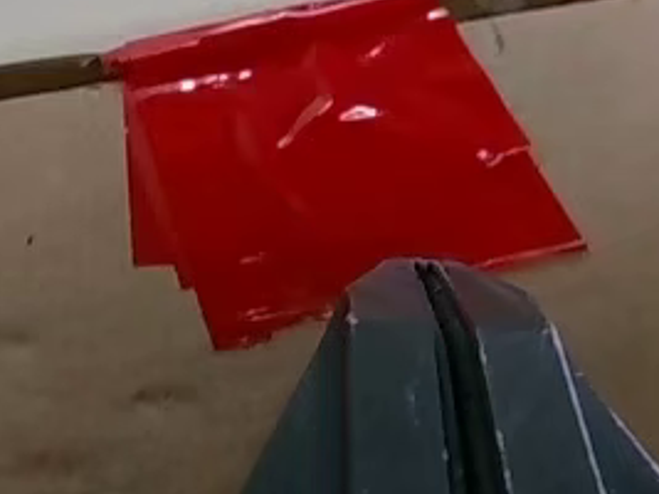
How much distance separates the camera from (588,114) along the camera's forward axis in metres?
0.13

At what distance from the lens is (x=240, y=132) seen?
0.408 ft

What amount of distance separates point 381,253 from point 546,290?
1.9cm

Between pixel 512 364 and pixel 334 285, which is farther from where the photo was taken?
pixel 334 285

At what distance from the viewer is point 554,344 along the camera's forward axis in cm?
7.3

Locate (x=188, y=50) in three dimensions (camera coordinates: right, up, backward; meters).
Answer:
(-0.019, 0.027, -0.132)

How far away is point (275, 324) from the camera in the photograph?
0.10m

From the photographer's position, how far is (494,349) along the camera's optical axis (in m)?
0.07

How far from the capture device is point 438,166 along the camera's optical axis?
122 millimetres

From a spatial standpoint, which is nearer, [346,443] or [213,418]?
[346,443]

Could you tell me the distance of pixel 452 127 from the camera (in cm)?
12.6

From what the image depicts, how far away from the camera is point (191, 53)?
0.13m

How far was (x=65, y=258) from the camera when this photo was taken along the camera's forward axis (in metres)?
0.11

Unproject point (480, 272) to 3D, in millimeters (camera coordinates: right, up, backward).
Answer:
(13, -2, -86)

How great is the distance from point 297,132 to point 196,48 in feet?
0.07

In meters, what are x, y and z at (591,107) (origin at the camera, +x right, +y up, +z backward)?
(0.035, 0.019, -0.130)

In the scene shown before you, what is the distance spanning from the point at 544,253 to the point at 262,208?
33 millimetres

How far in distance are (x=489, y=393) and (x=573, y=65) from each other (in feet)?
0.26
